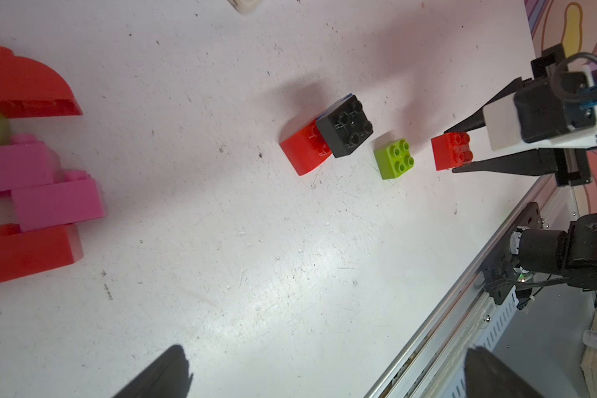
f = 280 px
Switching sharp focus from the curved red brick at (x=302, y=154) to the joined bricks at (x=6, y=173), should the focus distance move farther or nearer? nearer
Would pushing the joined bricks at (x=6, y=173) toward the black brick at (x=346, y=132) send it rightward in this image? yes
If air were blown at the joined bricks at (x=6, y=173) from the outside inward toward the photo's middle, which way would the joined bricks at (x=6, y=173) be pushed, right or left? right
